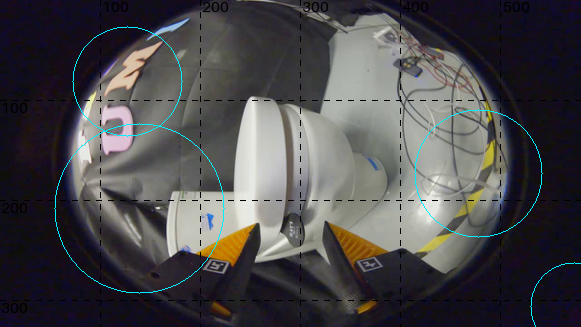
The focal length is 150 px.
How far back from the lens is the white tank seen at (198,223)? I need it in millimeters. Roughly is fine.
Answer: About 377 millimeters
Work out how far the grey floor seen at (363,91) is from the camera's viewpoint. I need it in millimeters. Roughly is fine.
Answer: About 354 millimeters
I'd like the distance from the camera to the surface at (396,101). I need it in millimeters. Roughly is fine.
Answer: About 258 millimeters
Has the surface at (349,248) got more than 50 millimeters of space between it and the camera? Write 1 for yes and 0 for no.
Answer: 1
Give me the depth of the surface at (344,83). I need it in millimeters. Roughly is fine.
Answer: About 432 millimeters
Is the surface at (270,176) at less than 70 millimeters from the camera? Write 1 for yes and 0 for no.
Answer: 0
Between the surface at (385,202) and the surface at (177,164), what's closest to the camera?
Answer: The surface at (385,202)
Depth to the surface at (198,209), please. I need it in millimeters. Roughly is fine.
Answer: About 413 millimeters
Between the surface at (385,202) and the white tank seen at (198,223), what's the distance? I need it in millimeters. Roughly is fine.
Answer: About 541 millimeters
